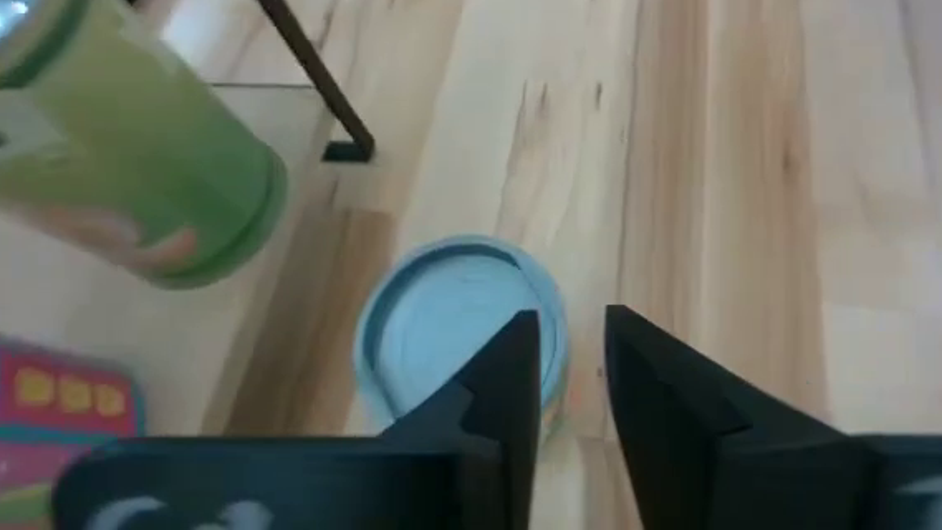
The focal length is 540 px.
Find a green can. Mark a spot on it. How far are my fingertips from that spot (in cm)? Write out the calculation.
Where the fingertips would meet: pixel (569, 332), depth ≈ 11.0 cm
Green can: pixel (129, 166), depth ≈ 14.1 cm
Forward = object depth - fingertip depth = 14.1 - 11.0 = 3.1 cm
Right of the fingertips ≈ -11.4 cm
Down from the fingertips ≈ -3.8 cm
Straight-line distance = sqrt(forward^2 + right^2 + down^2) = sqrt(3.1^2 + (-11.4)^2 + (-3.8)^2) = 12.4 cm
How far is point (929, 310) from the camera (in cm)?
19.0
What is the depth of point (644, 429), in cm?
8.0
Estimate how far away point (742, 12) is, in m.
0.26
